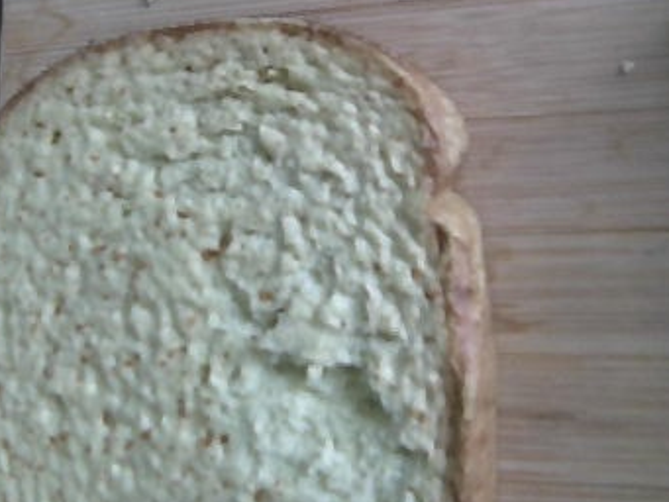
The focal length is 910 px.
The 3D distance between the point at (618, 465) and the point at (385, 479) comes to 0.04 m.
The point at (618, 465) lies at roughly 0.17 m from the camera.
The z-distance from the camera to the point at (173, 57) is 0.18 m.
